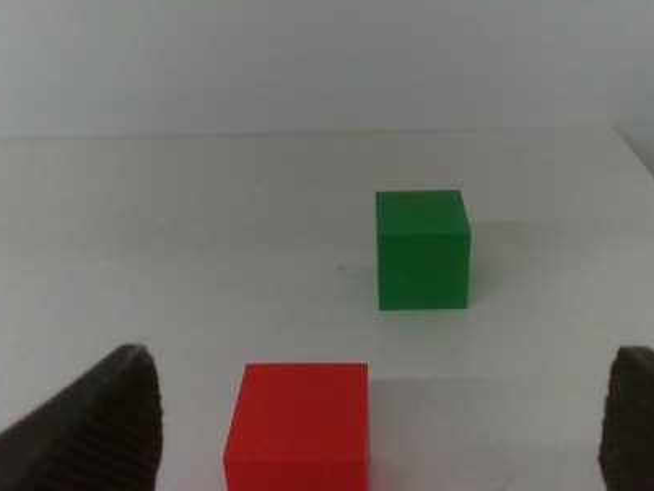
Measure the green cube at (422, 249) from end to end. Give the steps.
True size ≈ 6.8 cm
Edge pixels: (422, 191), (422, 309)
Size in pixels = 309 - 191 = 118 px
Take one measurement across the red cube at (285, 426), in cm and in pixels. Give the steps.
True size ≈ 5.1 cm
Edge pixels: (230, 426), (368, 426)
Size in pixels = 368 - 230 = 138 px
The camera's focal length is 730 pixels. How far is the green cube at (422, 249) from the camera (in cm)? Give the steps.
Distance = focal length × true size / size in pixels = 730 × 6.8 / 118 = 42.1 cm
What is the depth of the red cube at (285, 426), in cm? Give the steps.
Distance = focal length × true size / size in pixels = 730 × 5.1 / 138 = 27.0 cm
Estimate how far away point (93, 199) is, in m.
0.570
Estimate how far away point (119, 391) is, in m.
0.098
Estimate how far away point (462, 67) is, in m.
0.636
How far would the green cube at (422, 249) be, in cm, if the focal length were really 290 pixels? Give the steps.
Distance = focal length × true size / size in pixels = 290 × 6.8 / 118 = 16.7 cm
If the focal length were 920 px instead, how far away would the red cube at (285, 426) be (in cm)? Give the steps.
Distance = focal length × true size / size in pixels = 920 × 5.1 / 138 = 34.0 cm
